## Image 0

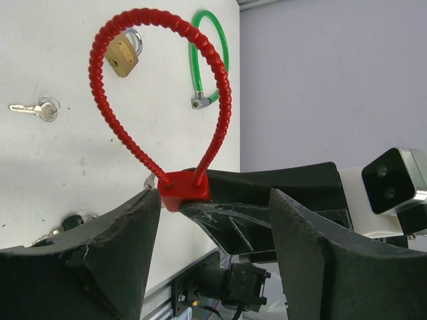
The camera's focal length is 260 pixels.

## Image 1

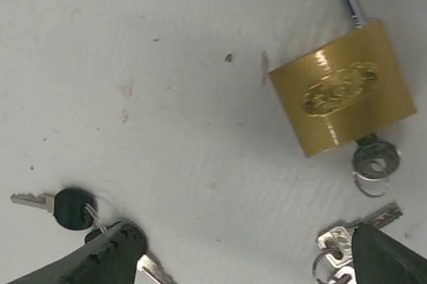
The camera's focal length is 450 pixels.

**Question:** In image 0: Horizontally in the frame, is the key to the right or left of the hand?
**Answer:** Left.

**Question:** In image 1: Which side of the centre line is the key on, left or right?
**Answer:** Left.

